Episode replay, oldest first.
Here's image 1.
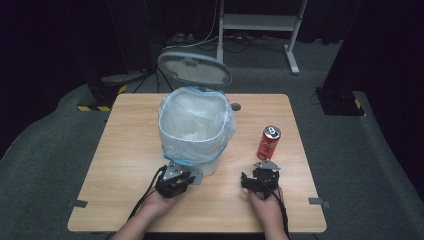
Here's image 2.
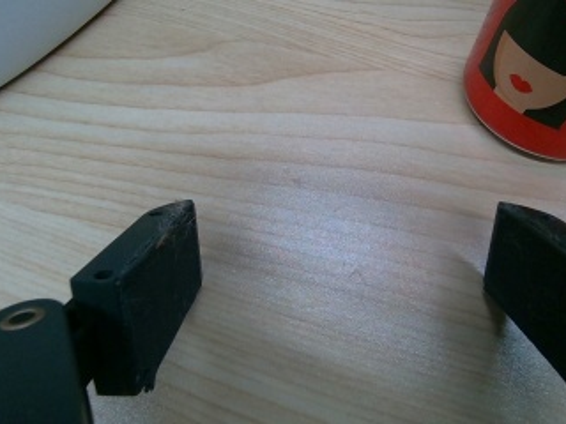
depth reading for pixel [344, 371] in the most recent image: 92 mm
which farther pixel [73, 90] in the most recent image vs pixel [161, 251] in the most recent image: pixel [73, 90] in the most recent image
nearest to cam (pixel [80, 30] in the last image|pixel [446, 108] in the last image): pixel [446, 108] in the last image
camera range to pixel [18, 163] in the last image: 126 mm
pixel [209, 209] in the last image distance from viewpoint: 114 mm
